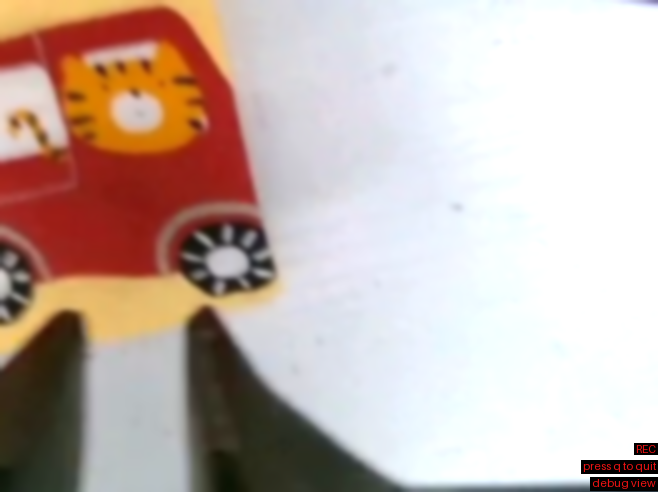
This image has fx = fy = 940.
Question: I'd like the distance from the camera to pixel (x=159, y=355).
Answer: About 0.189 meters

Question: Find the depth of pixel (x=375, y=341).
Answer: About 0.190 meters

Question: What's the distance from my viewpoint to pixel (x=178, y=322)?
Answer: About 0.186 meters

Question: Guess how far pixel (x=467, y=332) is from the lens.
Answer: About 0.189 meters

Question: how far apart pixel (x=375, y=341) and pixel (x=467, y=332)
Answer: About 0.018 meters

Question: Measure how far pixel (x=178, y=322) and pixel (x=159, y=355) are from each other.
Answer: About 0.009 meters

